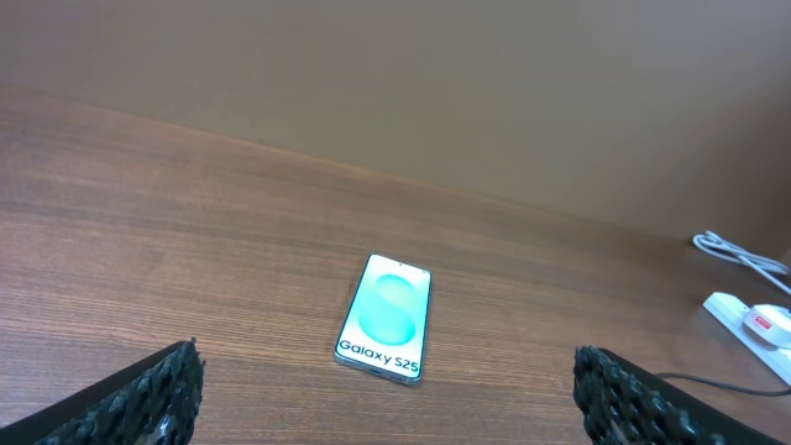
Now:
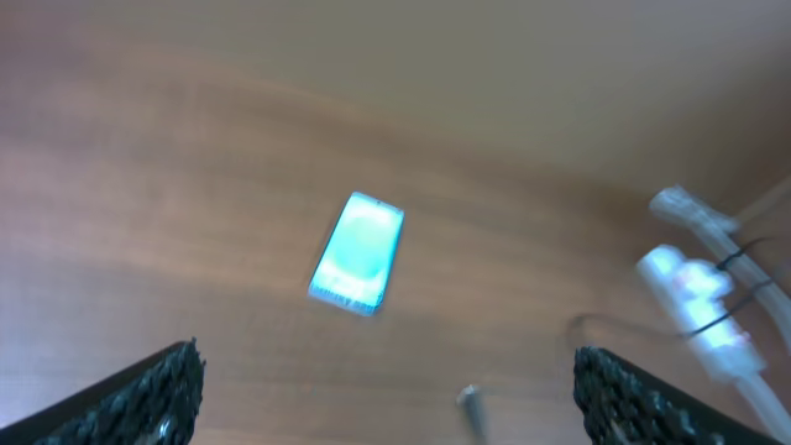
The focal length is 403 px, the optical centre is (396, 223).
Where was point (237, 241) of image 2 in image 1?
[247, 309]
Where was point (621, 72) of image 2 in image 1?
[633, 116]
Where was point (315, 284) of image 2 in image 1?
[341, 354]
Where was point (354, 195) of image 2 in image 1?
[373, 255]
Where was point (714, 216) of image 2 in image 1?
[759, 259]
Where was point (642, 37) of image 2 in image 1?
[649, 81]
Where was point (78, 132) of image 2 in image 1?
[76, 204]
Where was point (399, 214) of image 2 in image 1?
[426, 273]
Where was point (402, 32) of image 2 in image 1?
[410, 94]
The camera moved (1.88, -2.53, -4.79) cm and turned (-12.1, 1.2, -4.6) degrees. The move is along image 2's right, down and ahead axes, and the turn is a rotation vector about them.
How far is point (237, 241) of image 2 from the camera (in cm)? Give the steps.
Match in image 1: (247, 309)
Lens distortion: small
Without the rotation = (247, 309) rotated by (12.1, -1.2, 4.6) degrees = (237, 211)
Disparity in y = 211 − 241 = -30 px
Pixels from centre = 211 − 223 = -12 px
Depth = (focal length × move down − pixels from centre × move ahead) ÷ disparity = (403 × (-2.53) − (-12) × (-4.79)) ÷ (-30) = (-1019.59 − 57.48) ÷ (-30) = -1077.07 ÷ (-30) = 35.9 cm
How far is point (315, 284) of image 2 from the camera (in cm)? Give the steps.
Match in image 1: (341, 354)
Lens distortion: small
Without the rotation = (341, 354) rotated by (12.1, -1.2, 4.6) degrees = (328, 260)
Disparity in y = 260 − 284 = -24 px
Pixels from centre = 260 − 223 = 37 px
Depth = (focal length × move down − pixels from centre × move ahead) ÷ disparity = (403 × (-2.53) − 37 × (-4.79)) ÷ (-24) = (-1019.59 − (-177.23)) ÷ (-24) = -842.36 ÷ (-24) = 35.1 cm
